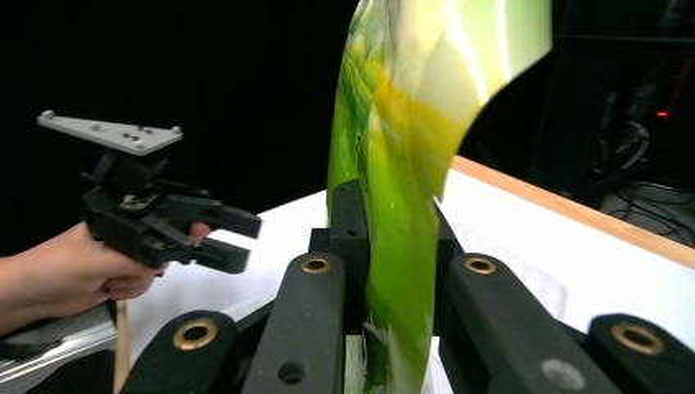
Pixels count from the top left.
1. I'm checking: the spot at pixel (563, 235) further than 58 cm from the camera? Reply YES or NO.
NO
2. I'm checking: the spot at pixel (300, 294) further than 3 cm from the camera? Reply YES or NO.
YES
3. I'm checking: the spot at pixel (248, 291) further than 20 cm from the camera? Reply YES or NO.
YES
